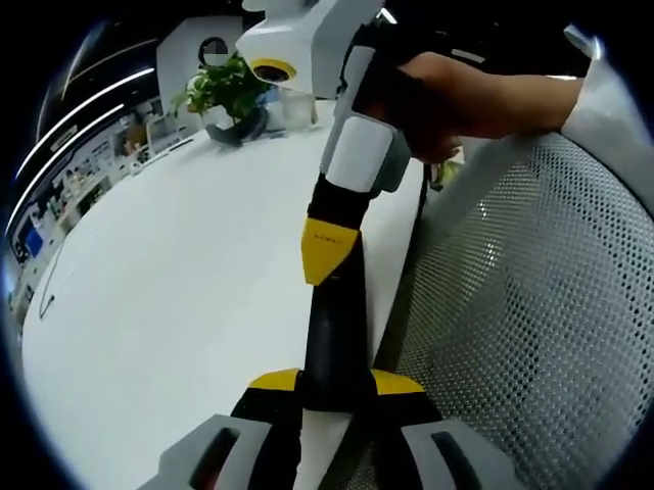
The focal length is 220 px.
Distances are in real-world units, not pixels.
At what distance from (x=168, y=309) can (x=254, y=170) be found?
267 mm

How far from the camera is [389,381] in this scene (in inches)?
3.42

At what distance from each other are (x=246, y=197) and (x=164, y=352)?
216 mm

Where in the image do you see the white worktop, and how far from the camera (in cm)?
(174,265), 18.4 cm

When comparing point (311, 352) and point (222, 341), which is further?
point (222, 341)

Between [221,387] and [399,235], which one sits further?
[399,235]

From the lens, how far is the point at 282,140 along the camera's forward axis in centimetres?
44.9

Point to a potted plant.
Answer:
[220, 90]

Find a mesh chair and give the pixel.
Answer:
[531, 306]

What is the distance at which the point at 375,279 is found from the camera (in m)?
0.17

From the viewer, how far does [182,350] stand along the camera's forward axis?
0.12 metres

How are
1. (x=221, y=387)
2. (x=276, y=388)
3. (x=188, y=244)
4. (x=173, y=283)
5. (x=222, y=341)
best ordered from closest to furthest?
(x=276, y=388)
(x=221, y=387)
(x=222, y=341)
(x=173, y=283)
(x=188, y=244)

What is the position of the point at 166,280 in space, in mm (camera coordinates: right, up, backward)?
(-178, -18, -170)

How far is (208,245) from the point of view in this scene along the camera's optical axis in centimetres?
20.3

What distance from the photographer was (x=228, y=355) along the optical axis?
127mm

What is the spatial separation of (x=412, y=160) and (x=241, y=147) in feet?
1.31

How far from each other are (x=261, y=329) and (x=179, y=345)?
0.07 m

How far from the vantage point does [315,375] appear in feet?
0.34

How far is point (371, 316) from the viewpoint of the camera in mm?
149

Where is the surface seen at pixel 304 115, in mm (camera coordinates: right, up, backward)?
(-94, 393, -474)
